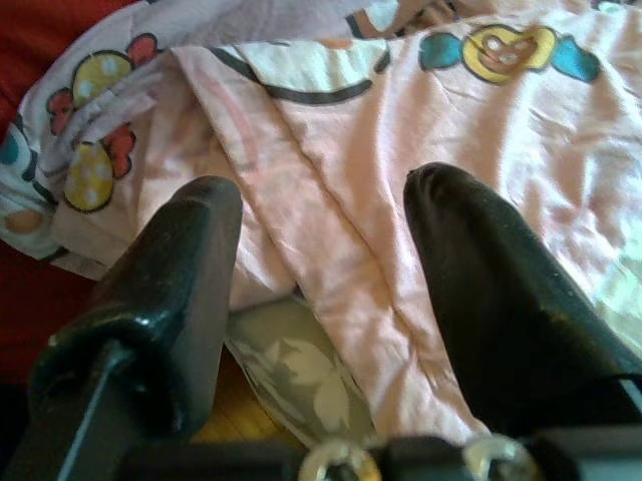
Q: The spot at (497, 212) closer than the grey leafy sheet @ (301, 375)?
a. Yes
b. No
A: a
Q: Guess how far the spot at (542, 191) is from the lens.
a. 18in
b. 31in
c. 11in
A: c
Q: the depth at the spot at (208, 248)?
a. 5in
b. 10in
c. 3in
d. 19in
A: c
Q: what depth is the spot at (347, 126) at
a. 12in
b. 5in
A: a
Q: Range to the spot at (582, 116)?
a. 24in
b. 107in
c. 11in
d. 50in
A: c
Q: depth of the spot at (298, 309)
a. 22in
b. 3in
c. 12in
d. 6in
A: c
